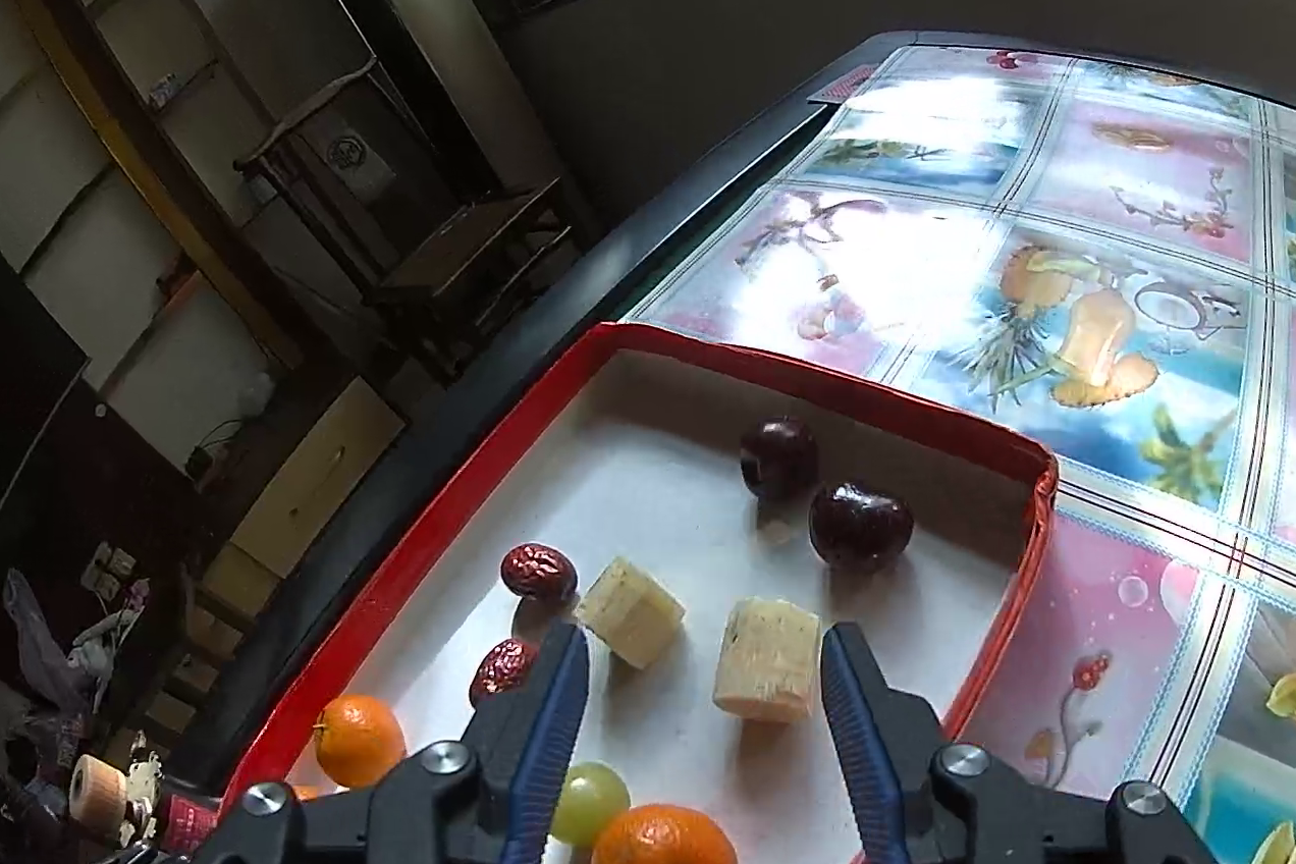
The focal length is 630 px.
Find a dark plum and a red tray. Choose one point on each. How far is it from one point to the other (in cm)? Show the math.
Dark plum: at (858, 527), depth ~ 17.4 cm
Red tray: at (614, 453), depth ~ 25.8 cm
Offset across the image ~ 8.4 cm
Depth offset = 25.8 - 17.4 = 8.4 cm
Distance = sqrt(offset across the image**2 + depth offset**2) = sqrt(8.4**2 + 8.4**2) = 11.9 cm
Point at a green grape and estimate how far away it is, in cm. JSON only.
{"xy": [592, 794], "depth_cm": 15.3}
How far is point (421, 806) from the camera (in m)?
0.066
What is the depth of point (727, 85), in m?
1.289
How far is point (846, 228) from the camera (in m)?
0.304
